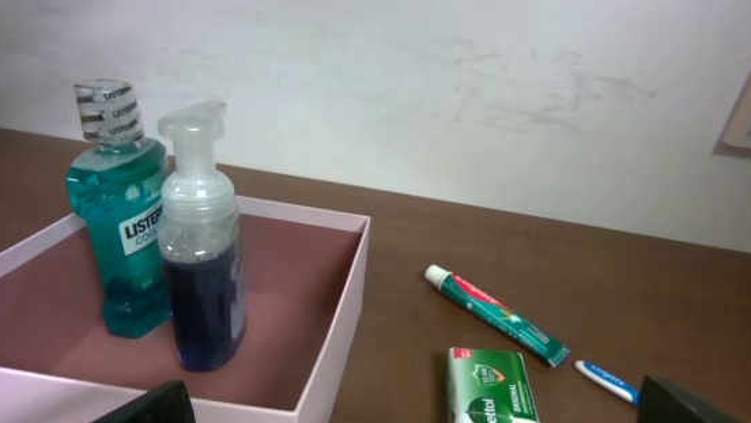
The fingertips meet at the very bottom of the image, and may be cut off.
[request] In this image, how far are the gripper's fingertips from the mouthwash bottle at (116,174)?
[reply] approximately 25.6 cm
